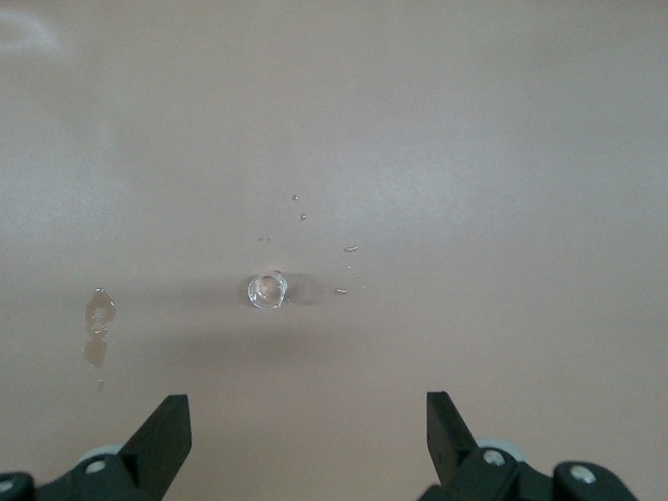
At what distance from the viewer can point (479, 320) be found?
0.632m

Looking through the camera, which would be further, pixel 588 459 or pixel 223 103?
pixel 588 459

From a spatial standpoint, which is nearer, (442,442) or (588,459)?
(442,442)

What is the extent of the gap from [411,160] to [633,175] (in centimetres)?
34.5

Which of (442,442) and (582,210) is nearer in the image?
(442,442)

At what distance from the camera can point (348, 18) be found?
0.601 metres

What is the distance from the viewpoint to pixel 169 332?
62.7 cm

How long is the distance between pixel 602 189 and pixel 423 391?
1.383ft

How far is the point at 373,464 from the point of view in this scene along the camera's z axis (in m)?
0.644

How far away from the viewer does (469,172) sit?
0.617m

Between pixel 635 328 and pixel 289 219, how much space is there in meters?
0.572

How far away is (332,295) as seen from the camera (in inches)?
24.67

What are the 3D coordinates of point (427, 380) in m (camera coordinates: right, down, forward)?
(0.144, 0.203, 0.637)

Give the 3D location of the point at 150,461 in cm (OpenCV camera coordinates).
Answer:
(-5.5, 6.2, 11.9)

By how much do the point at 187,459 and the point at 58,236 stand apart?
1.325 feet

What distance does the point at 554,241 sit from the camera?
625 mm

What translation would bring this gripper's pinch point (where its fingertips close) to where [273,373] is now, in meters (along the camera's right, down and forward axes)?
(-0.087, 0.130, 0.469)

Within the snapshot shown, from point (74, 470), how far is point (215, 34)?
2.088 feet

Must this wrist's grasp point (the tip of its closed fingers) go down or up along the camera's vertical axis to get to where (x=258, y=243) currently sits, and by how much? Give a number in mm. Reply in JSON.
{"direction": "up", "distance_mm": 73}

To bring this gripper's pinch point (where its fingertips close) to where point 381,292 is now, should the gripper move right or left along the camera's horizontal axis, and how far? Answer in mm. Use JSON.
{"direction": "right", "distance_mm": 81}

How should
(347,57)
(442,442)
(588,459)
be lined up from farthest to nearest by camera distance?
(588,459), (347,57), (442,442)

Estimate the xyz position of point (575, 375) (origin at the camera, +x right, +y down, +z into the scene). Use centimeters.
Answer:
(38.2, 19.7, 63.9)

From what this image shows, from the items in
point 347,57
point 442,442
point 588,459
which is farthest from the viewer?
point 588,459

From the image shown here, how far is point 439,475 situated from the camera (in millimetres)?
140

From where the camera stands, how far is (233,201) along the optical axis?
0.616 metres

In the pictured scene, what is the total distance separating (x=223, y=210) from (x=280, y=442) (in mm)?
376

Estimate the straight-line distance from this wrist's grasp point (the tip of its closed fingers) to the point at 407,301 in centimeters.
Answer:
48.1
